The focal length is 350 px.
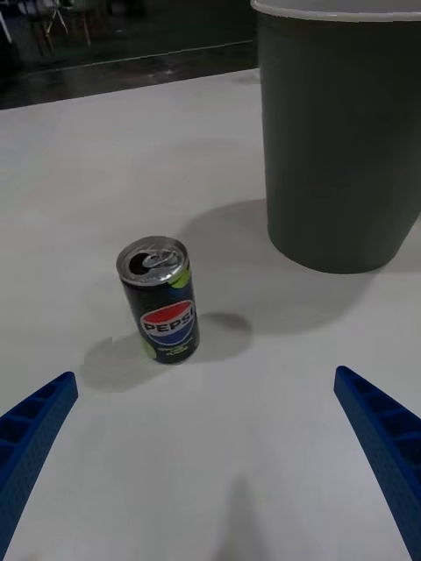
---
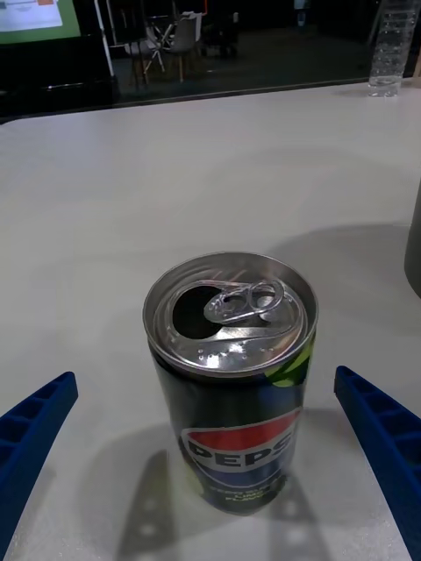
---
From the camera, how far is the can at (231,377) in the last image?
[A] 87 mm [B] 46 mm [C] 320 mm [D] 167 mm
A
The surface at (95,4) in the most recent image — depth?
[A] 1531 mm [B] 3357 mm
B
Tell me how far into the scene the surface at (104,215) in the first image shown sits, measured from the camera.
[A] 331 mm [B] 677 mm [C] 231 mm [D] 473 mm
D
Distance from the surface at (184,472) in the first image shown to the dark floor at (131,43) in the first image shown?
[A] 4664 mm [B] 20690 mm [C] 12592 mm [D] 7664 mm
A
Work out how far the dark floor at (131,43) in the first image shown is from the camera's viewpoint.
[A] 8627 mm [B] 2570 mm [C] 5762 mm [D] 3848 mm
D
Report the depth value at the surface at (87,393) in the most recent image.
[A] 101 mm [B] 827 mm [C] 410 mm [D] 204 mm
D
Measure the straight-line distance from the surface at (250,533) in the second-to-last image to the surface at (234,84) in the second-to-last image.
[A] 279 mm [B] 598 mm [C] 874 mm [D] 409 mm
C
